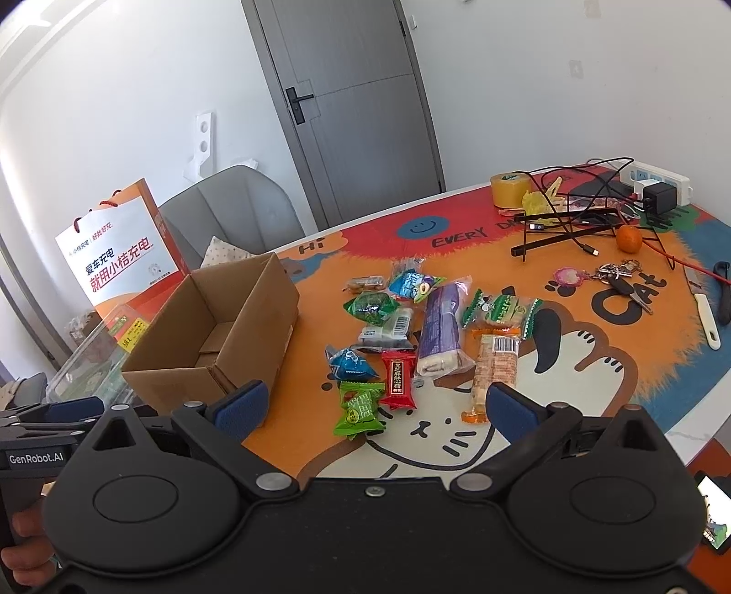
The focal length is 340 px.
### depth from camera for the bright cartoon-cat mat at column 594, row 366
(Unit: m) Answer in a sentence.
It's 0.279 metres away.

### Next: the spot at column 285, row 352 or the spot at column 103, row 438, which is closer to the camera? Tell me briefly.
the spot at column 103, row 438

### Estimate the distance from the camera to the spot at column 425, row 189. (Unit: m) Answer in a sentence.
It's roughly 2.143 metres from the lens.

